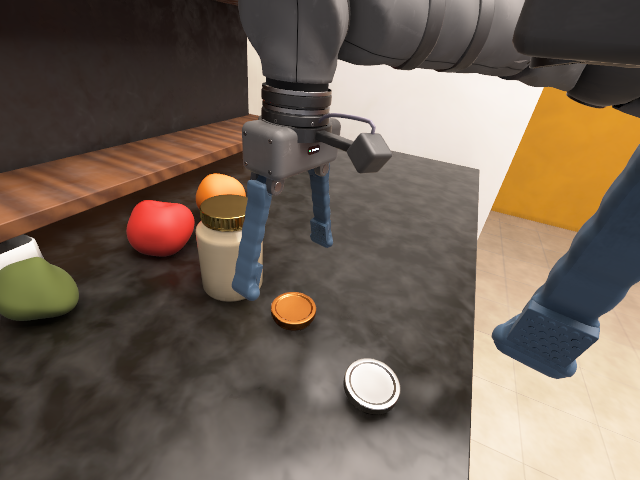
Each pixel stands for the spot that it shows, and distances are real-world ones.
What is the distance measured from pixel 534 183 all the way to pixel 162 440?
3.436m

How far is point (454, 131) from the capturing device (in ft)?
3.612

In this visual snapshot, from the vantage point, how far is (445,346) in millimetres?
407

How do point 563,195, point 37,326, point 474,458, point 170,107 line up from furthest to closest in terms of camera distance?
1. point 563,195
2. point 474,458
3. point 170,107
4. point 37,326

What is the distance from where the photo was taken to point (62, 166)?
583 millimetres

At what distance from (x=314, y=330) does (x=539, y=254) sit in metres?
2.748

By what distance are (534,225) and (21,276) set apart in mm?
3522

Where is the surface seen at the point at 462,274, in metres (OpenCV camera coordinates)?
(0.248, 0.060, 0.545)

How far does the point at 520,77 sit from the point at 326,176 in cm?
22.3

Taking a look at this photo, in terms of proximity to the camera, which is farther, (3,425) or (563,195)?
(563,195)

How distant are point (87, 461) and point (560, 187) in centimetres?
354.5

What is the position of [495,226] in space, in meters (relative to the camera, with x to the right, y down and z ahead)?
(1.602, -0.123, 2.861)

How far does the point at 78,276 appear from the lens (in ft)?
1.475

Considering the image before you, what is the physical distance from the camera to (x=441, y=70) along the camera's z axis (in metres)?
0.307

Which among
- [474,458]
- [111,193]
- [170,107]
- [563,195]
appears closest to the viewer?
[111,193]

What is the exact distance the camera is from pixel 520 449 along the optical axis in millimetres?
1227

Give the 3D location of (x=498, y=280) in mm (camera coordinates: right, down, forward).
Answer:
(1230, 279, 2160)

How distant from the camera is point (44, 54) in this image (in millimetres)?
541

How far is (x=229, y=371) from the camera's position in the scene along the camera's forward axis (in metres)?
0.347

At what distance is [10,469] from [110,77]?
2.233ft

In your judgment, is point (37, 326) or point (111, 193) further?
point (111, 193)

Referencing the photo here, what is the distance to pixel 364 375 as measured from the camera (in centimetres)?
34.3

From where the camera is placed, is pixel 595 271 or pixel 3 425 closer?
pixel 595 271
